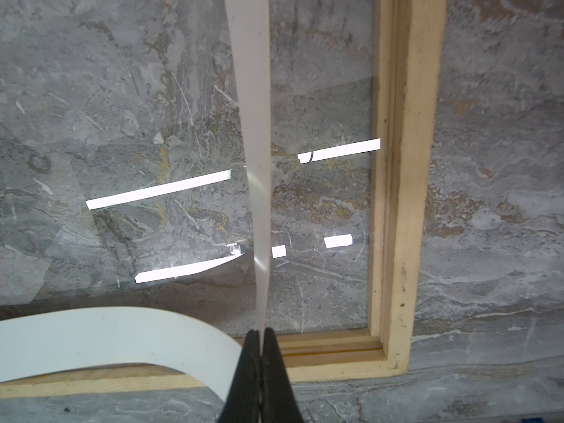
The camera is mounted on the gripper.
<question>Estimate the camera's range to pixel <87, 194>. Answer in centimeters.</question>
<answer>Roughly 13.3 cm from the viewpoint.</answer>
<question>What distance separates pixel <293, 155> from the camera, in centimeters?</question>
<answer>It's roughly 13.2 cm from the lens.</answer>
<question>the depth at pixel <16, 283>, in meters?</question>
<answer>0.152 m or so.</answer>
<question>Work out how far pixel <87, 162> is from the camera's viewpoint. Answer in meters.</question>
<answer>Around 0.126 m.</answer>
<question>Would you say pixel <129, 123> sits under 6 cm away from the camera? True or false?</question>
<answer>False</answer>
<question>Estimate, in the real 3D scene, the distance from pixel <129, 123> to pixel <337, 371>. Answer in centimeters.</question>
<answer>I'd say 19.6 cm.</answer>
